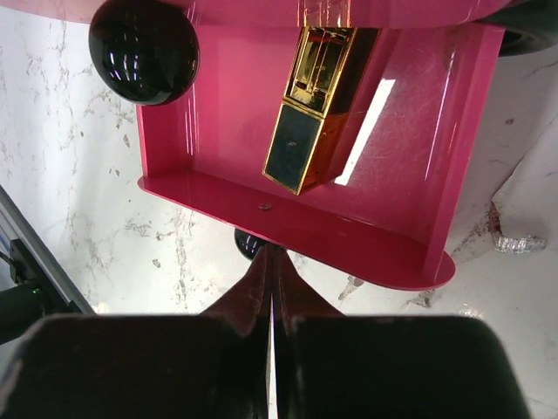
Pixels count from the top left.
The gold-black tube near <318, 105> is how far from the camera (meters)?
0.137 m

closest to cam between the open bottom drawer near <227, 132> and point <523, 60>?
Point <523, 60>

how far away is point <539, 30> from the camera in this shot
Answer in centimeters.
8.8 cm

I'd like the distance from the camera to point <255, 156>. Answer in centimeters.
19.4 cm

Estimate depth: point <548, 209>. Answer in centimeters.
12.7 cm

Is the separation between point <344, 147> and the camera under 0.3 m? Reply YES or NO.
YES

